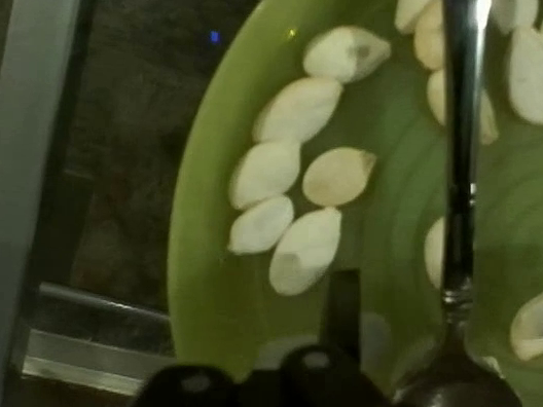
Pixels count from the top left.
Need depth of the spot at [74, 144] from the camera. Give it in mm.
204 mm

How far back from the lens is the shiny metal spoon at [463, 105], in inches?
6.1 in

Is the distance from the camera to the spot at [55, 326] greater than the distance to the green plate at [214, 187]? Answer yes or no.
Yes

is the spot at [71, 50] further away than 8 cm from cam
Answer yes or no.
Yes

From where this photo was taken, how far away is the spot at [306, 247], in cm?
17.6 cm

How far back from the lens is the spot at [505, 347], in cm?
18.0 cm

